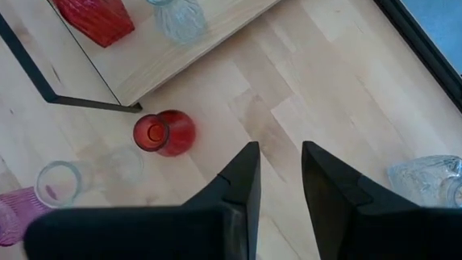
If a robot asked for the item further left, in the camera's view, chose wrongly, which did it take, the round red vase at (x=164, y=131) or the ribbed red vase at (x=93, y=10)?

the round red vase

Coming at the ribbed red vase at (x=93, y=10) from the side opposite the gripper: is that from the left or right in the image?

left

